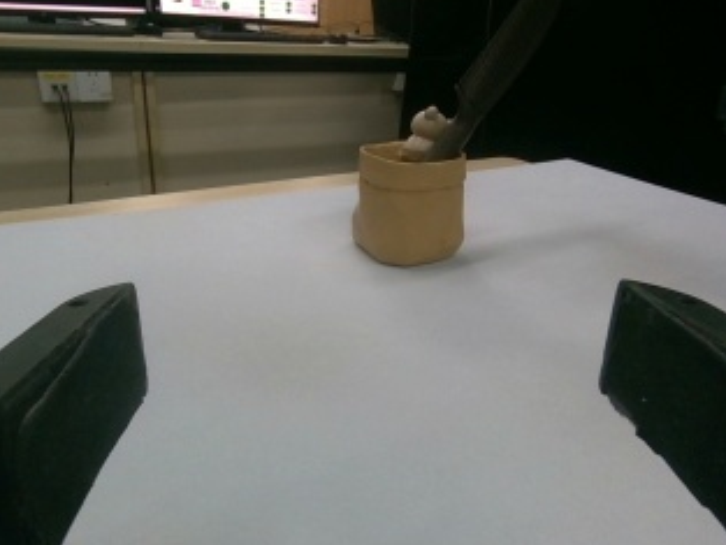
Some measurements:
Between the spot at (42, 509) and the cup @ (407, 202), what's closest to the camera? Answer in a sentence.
Comparing the spot at (42, 509) with the cup @ (407, 202), the nearer to the camera is the spot at (42, 509).
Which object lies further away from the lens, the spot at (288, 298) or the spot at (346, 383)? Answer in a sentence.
Depth comparison of the spot at (288, 298) and the spot at (346, 383): the farther is the spot at (288, 298).
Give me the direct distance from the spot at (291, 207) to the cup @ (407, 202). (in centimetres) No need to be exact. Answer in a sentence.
The direct distance between the spot at (291, 207) and the cup @ (407, 202) works out to 15cm.
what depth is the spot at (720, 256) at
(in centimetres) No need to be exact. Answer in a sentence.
Looking through the camera, the spot at (720, 256) is about 44cm away.
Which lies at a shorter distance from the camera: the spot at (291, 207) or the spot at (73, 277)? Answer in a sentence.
In the comparison between the spot at (291, 207) and the spot at (73, 277), the closer to the camera is the spot at (73, 277).
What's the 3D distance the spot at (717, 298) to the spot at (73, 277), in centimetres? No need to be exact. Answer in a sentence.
As the crow flies, the spot at (717, 298) to the spot at (73, 277) is 44cm.
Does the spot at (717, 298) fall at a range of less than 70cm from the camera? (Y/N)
Y
